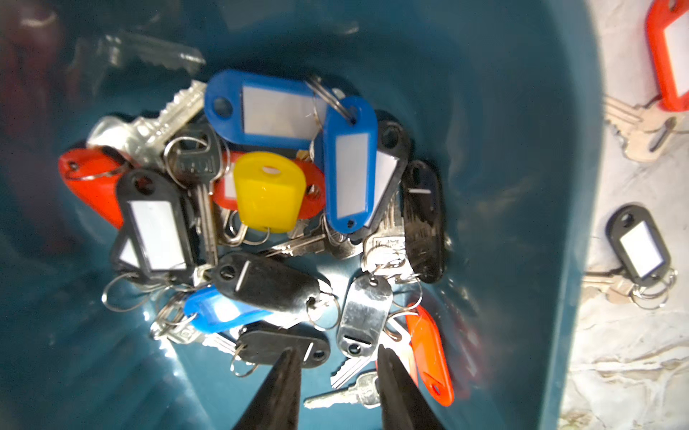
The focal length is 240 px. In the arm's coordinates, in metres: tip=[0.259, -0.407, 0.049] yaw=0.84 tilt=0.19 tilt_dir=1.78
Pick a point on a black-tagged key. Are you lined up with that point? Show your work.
Black-tagged key: pixel (422, 194)
Where the gripper would land: (334, 311)
Offset right in the picture ~ 0.034 m
Offset up in the picture ~ 0.058 m
Picture right, in the arm's axes = (cos(yaw), sin(yaw)) = (cos(0.84), sin(0.84)) = (0.667, 0.745)
Picture up, in the arm's axes = (-sin(yaw), cos(yaw)) = (-0.745, 0.667)
Move = offset right * picture right + offset up * picture up = 0.034 * (0.667, 0.745) + 0.058 * (-0.745, 0.667) = (-0.021, 0.064) m
Target = tip + move = (0.259, -0.407) + (-0.021, 0.064) = (0.238, -0.343) m
Length of the move = sqrt((-0.021)**2 + 0.064**2) = 0.067 m
Lined up (within 0.02 m)? 0.067 >= 0.02, so no
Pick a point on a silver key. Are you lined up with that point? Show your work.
Silver key: pixel (362, 393)
Where the gripper would land: (334, 311)
Offset right in the picture ~ 0.016 m
Offset up in the picture ~ -0.057 m
Picture right, in the arm's axes = (cos(yaw), sin(yaw)) = (cos(0.84), sin(0.84)) = (0.667, 0.745)
Picture up, in the arm's axes = (-sin(yaw), cos(yaw)) = (-0.745, 0.667)
Move = offset right * picture right + offset up * picture up = 0.016 * (0.667, 0.745) + (-0.057) * (-0.745, 0.667) = (0.053, -0.026) m
Target = tip + move = (0.259, -0.407) + (0.053, -0.026) = (0.312, -0.433) m
Length of the move = sqrt(0.053**2 + (-0.026)**2) = 0.059 m
Lined up (within 0.02 m)? 0.059 >= 0.02, so no
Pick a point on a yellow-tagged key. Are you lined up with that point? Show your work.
Yellow-tagged key: pixel (269, 178)
Where the gripper would land: (334, 311)
Offset right in the picture ~ -0.022 m
Offset up in the picture ~ 0.066 m
Picture right, in the arm's axes = (cos(yaw), sin(yaw)) = (cos(0.84), sin(0.84)) = (0.667, 0.745)
Picture up, in the arm's axes = (-sin(yaw), cos(yaw)) = (-0.745, 0.667)
Move = offset right * picture right + offset up * picture up = -0.022 * (0.667, 0.745) + 0.066 * (-0.745, 0.667) = (-0.064, 0.028) m
Target = tip + move = (0.259, -0.407) + (-0.064, 0.028) = (0.195, -0.379) m
Length of the move = sqrt((-0.064)**2 + 0.028**2) = 0.070 m
Lined up (within 0.02 m)? 0.070 >= 0.02, so no
